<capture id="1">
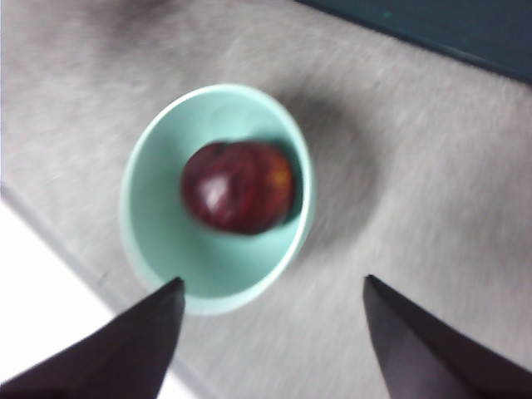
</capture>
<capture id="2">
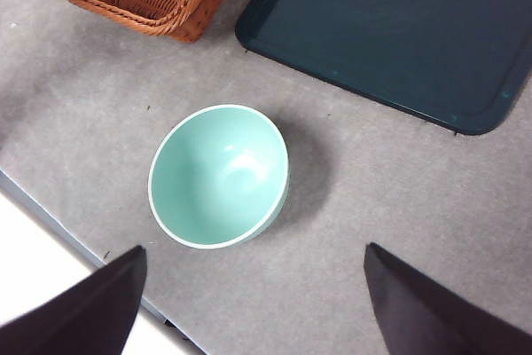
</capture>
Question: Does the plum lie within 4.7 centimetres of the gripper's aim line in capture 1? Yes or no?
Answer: Yes.

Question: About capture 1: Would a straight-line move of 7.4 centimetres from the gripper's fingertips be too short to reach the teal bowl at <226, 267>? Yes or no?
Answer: Yes.

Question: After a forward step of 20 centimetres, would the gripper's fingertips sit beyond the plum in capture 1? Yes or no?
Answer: Yes.

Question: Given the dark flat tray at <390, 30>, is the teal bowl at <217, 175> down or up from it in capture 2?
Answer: Down.

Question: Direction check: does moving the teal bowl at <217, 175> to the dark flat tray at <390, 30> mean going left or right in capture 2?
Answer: Right.

